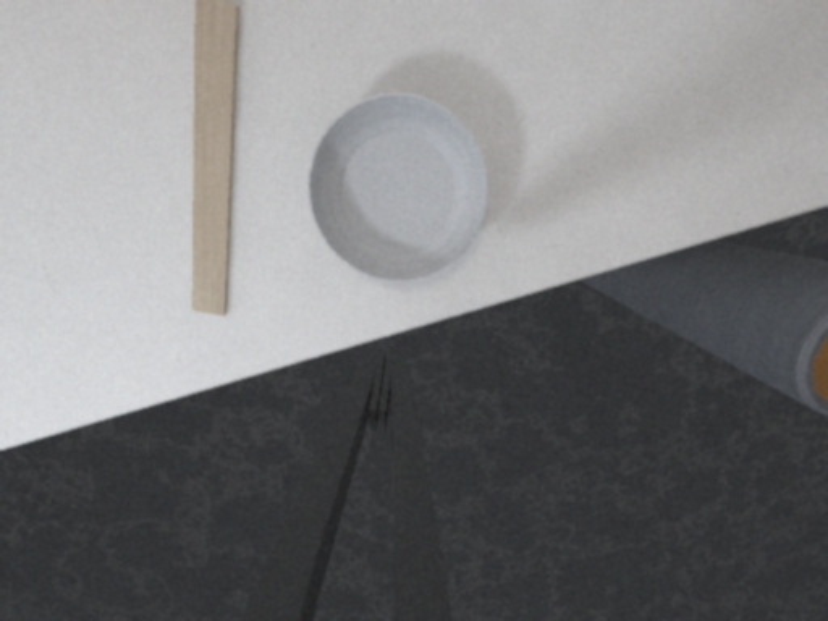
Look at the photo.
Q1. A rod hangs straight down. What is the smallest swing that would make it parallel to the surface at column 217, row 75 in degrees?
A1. 90 deg

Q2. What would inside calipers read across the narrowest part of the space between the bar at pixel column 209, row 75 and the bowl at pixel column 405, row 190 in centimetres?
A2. 4.7 centimeters

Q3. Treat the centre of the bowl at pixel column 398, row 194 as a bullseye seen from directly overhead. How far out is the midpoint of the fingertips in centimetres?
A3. 6.2 centimeters

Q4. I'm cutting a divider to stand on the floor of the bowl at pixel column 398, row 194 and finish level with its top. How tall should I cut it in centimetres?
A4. 2.0 centimeters

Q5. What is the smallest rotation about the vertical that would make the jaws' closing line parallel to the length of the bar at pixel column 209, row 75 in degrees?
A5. 81 deg

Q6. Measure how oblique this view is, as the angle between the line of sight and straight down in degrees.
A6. 19 deg

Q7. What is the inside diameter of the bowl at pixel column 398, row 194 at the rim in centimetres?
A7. 8.3 centimeters

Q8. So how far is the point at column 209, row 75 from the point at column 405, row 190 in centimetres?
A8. 10.6 centimeters

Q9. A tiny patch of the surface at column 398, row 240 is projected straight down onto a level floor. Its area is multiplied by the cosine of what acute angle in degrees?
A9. 0 deg

